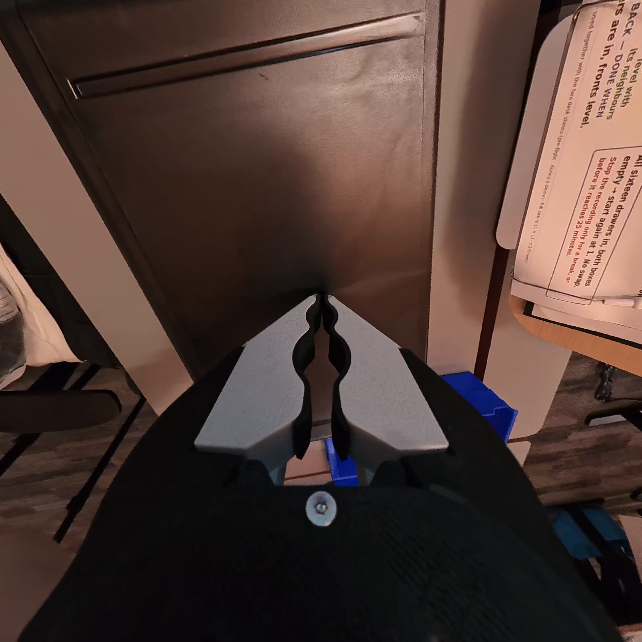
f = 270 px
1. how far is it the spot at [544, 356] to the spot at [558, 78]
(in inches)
The distance is about 17.4 in.
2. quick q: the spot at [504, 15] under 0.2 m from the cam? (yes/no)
No.
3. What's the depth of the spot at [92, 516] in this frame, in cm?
I'd estimate 191.9 cm.
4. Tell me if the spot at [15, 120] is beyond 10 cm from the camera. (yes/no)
Yes.
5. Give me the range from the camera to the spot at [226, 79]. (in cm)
Its depth is about 10.4 cm.
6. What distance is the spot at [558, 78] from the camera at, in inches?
The depth is 8.0 in.
